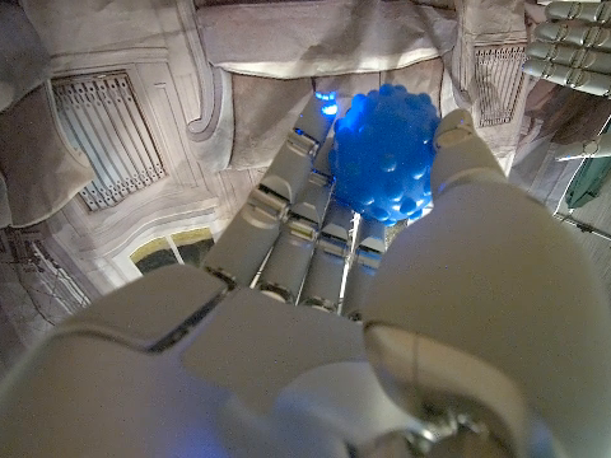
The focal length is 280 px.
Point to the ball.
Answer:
(385, 152)

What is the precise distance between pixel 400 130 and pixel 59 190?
58.3 cm

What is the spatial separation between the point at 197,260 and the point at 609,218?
212.5 centimetres

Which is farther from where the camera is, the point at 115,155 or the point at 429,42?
the point at 429,42

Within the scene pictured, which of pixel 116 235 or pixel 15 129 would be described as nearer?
pixel 15 129

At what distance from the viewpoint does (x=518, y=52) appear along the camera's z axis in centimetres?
67.5

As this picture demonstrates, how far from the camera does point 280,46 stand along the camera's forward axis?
531mm

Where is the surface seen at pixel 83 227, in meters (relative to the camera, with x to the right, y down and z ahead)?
(-0.375, -0.002, 0.546)

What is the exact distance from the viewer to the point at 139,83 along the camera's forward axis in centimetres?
47.1

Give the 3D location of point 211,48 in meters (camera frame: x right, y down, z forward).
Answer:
(-0.143, -0.263, 0.485)

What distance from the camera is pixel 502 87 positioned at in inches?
27.66

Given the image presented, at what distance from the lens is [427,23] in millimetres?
598

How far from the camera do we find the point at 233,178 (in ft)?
2.02

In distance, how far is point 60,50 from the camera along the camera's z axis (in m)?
0.44

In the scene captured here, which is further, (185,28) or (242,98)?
(242,98)

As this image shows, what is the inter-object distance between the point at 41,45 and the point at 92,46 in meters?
0.06

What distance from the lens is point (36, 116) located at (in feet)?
1.56

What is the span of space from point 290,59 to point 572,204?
1931 millimetres
